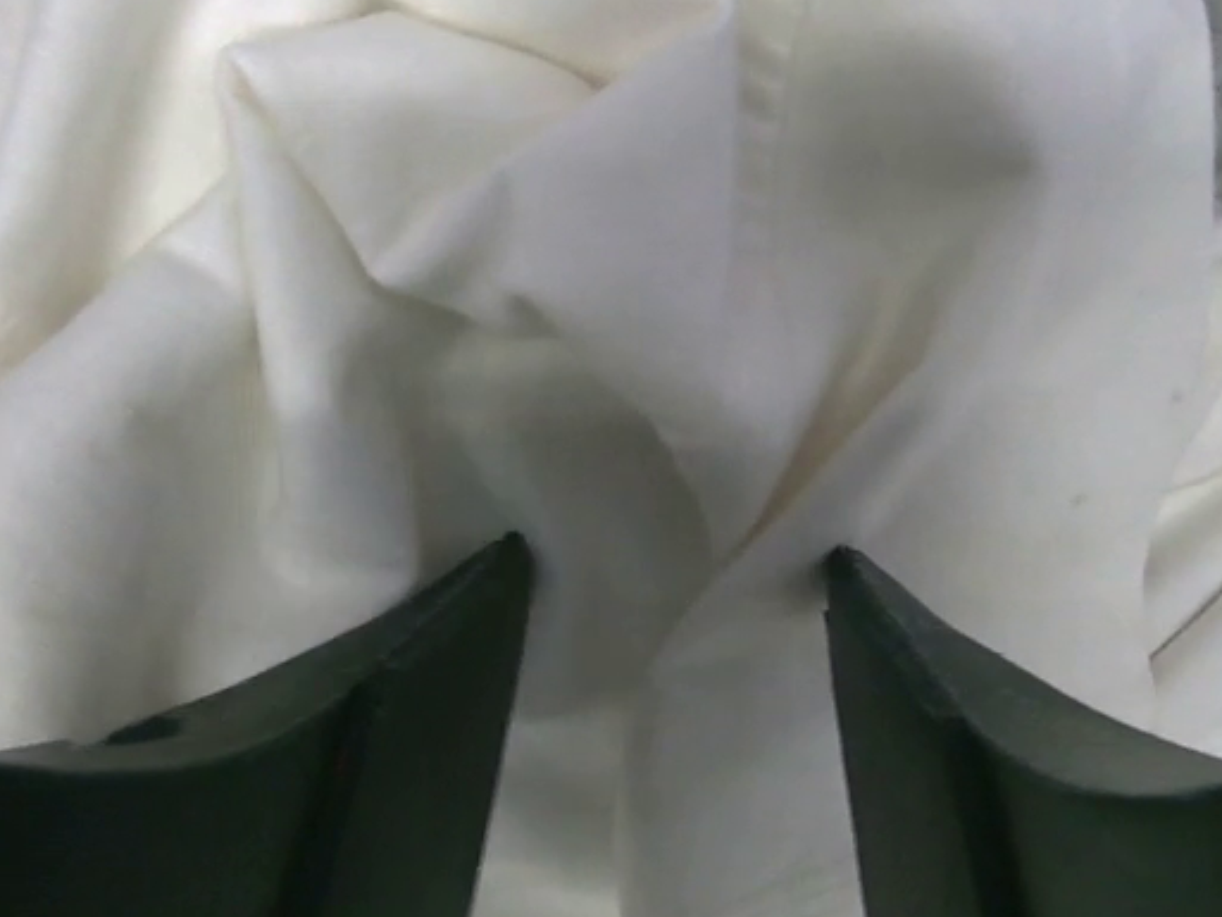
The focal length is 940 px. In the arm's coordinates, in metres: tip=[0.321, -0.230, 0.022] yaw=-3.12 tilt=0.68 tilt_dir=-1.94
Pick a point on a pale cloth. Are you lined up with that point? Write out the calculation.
Pale cloth: at (701, 232)
Where the gripper would land if lowered vertically: (674, 564)
Offset right in the image ≈ 0.001 m
Offset up in the image ≈ 0.052 m
Image right, in the arm's axes = (cos(yaw), sin(yaw)) = (cos(-3.12), sin(-3.12)) = (-1.000, -0.022)
Image up, in the arm's axes = (-sin(yaw), cos(yaw)) = (0.022, -1.000)
Move = offset right × image right + offset up × image up = 0.001 × (-1.000, -0.022) + 0.052 × (0.022, -1.000) = (0.000, -0.052) m
Goal = tip + move = (0.321, -0.230) + (0.000, -0.052) = (0.321, -0.282) m
Length of the move = √(0.000² + (-0.052)²) = 0.052 m
Lined up (within 0.02 m)? 0.052 ≥ 0.02, so no
